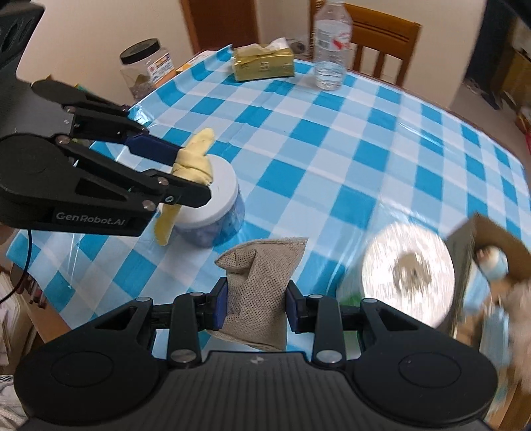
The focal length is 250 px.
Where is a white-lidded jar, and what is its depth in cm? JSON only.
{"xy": [209, 225], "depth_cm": 26.6}
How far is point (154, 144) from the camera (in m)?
0.16
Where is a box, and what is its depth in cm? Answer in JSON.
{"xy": [273, 65], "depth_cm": 45.0}
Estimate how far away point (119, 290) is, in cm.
29.2
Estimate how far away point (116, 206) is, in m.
0.09
